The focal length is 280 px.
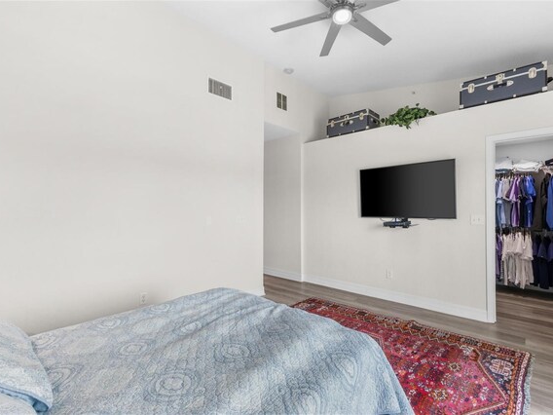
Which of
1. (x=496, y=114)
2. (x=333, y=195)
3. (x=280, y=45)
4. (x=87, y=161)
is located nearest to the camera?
(x=87, y=161)

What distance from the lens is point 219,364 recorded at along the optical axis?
1.14 meters

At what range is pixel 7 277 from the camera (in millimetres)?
2068

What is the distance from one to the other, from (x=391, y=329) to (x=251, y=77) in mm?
3401

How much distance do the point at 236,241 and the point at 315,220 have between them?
1.48 meters

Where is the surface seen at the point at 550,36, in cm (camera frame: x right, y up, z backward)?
(291, 181, -285)

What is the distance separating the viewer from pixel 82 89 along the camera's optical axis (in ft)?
7.85

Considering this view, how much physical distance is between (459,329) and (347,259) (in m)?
1.65

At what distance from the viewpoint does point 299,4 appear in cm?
271

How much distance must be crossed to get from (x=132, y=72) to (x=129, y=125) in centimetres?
50

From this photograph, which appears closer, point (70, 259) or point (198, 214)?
point (70, 259)

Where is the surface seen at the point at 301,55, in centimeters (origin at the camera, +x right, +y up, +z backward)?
(33, 198, -364)

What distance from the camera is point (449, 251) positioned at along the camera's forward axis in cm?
319

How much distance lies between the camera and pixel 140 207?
2.73m

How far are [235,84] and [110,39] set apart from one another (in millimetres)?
1363

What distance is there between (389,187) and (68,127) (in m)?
3.44

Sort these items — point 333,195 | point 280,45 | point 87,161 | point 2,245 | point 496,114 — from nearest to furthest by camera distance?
point 2,245
point 87,161
point 496,114
point 280,45
point 333,195

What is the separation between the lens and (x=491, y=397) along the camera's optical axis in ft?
5.61

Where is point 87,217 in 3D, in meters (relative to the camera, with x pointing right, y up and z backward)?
(-1.56, -0.08, -2.40)

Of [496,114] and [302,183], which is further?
[302,183]

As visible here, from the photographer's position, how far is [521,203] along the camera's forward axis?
3691mm

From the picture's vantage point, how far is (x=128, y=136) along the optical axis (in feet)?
8.67
